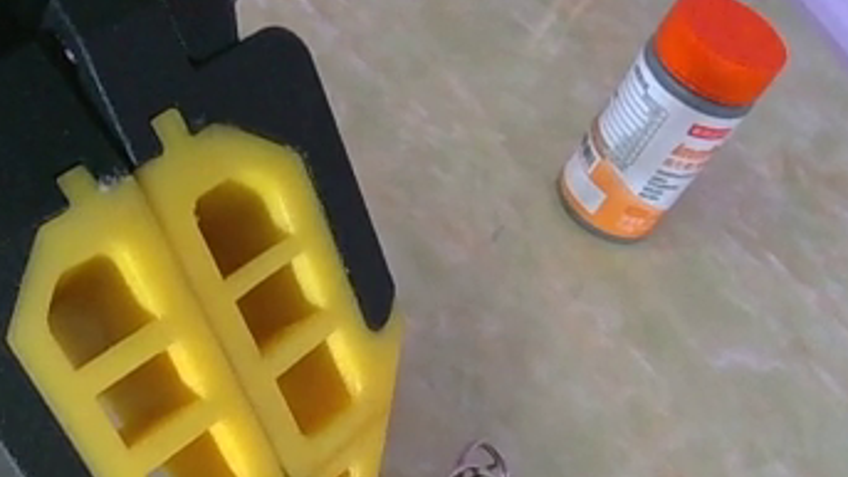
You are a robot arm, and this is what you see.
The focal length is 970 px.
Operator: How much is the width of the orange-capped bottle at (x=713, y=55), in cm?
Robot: approximately 4.7 centimeters
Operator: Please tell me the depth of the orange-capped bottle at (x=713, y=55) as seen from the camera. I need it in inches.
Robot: approximately 14.9 inches
